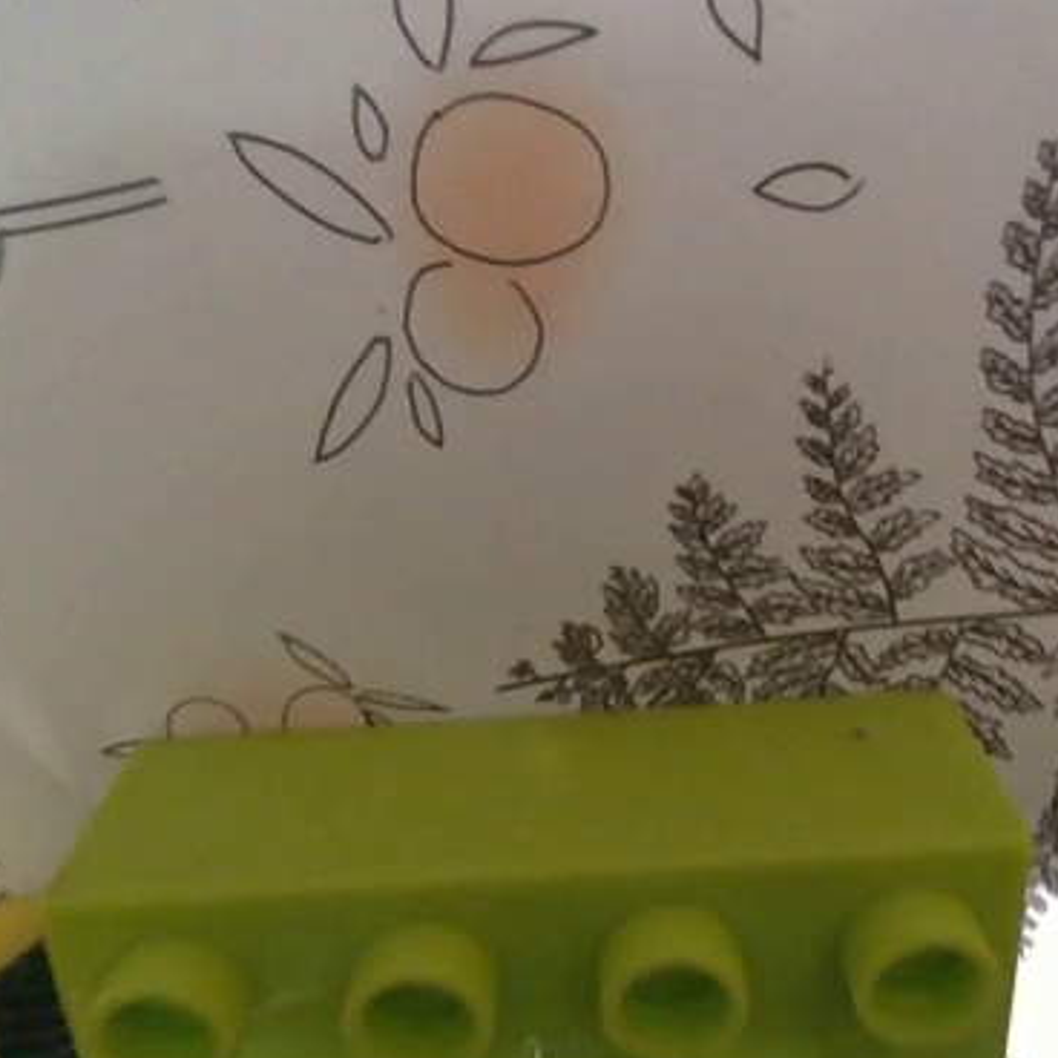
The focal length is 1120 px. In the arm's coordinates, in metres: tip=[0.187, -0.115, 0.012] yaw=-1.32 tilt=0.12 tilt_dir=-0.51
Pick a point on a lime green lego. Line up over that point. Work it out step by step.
Lime green lego: pixel (642, 958)
Spot straight below the gripper: (658, 931)
Error right in the image: about -0.003 m
Error up in the image: about 0.014 m, ignoring height (the point only appears below the landing spot because of the viewpoint)
Image right, in the arm's axes = (cos(yaw), sin(yaw)) = (cos(-1.32), sin(-1.32)) = (0.248, -0.969)
Image up, in the arm's axes = (-sin(yaw), cos(yaw)) = (0.969, 0.248)
Move = error right * image right + error up * image up = -0.003 * (0.248, -0.969) + 0.014 * (0.969, 0.248) = (0.013, 0.006) m
Target = tip + move = (0.187, -0.115) + (0.013, 0.006) = (0.200, -0.109) m
Length of the move = sqrt(0.013^2 + 0.006^2) = 0.014 m
Lined up already (within 0.02 m)? 0.014 < 0.02, so yes
